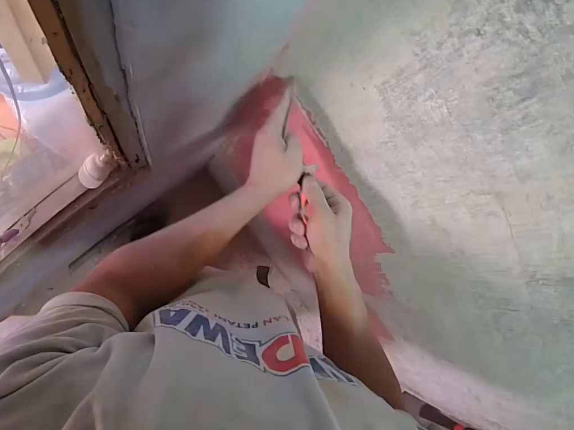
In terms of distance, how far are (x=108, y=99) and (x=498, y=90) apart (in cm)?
40.9

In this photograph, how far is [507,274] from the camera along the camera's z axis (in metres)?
0.388

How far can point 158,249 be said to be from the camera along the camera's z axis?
385mm

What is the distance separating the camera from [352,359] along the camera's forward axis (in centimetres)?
42.9

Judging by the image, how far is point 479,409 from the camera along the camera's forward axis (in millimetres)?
657

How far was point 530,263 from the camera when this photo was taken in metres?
0.344

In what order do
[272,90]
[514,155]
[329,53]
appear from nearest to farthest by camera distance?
[514,155], [329,53], [272,90]

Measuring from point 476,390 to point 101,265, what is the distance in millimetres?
786

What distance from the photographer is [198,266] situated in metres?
0.424

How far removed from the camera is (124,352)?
0.686 ft

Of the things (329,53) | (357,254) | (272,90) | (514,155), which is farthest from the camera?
(357,254)

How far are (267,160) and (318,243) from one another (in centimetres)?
12.9

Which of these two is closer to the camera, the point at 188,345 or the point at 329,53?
the point at 188,345

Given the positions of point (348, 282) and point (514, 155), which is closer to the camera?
point (514, 155)

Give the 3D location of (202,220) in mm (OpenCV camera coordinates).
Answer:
(-105, 8, 422)

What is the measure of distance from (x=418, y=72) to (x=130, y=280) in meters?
0.396

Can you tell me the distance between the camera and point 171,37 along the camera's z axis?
0.865 ft

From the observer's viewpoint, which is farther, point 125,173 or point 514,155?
point 125,173

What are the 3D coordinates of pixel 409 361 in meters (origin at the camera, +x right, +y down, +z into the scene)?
(0.348, 0.415, 0.867)

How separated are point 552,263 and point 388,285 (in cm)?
41.8

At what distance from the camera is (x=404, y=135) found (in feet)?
1.352

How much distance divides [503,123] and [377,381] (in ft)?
1.191

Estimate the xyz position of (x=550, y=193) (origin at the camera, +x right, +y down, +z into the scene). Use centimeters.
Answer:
(27.1, -1.8, 27.7)
